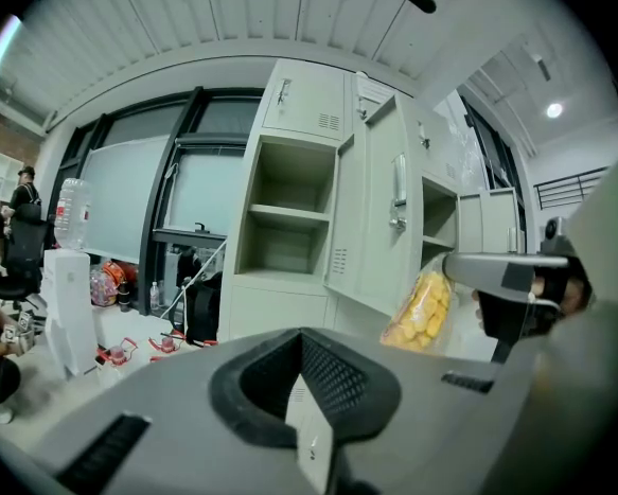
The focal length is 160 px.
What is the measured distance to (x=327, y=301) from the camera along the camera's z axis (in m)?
0.423

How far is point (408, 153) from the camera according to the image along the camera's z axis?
217mm

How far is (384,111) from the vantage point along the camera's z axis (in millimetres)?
269

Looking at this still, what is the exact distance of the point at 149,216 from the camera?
86.8 cm

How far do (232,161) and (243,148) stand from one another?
0.132 metres

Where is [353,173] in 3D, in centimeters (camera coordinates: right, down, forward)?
(11.0, -18.2, 36.9)

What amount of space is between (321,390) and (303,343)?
1.20 inches

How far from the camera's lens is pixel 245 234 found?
44.6 centimetres

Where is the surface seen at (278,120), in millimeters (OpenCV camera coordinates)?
(-90, -402, 422)

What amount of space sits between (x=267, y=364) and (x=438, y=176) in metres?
0.796

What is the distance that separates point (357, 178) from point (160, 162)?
4.891 ft

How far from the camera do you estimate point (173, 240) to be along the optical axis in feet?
3.129

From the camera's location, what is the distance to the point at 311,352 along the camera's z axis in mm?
85

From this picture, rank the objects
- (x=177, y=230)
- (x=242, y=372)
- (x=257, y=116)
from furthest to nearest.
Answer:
(x=177, y=230)
(x=257, y=116)
(x=242, y=372)

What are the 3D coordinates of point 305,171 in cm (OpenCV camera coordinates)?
(-1.0, -31.7, 62.8)

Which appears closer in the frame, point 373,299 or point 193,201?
point 373,299

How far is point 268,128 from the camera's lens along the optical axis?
1.364 ft

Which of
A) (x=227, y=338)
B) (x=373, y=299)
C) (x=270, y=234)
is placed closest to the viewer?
(x=373, y=299)

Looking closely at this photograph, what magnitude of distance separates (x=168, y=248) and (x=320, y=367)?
1593 millimetres

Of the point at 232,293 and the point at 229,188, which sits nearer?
the point at 232,293

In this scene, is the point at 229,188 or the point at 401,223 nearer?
the point at 401,223

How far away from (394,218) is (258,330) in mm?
408

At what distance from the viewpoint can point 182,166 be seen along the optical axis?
1.027m
